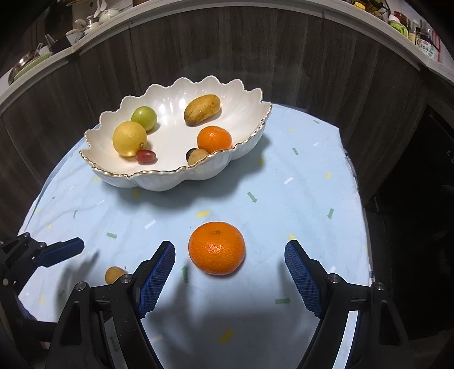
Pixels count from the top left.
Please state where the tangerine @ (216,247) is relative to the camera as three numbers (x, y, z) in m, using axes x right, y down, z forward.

[-0.010, 0.039, 0.126]

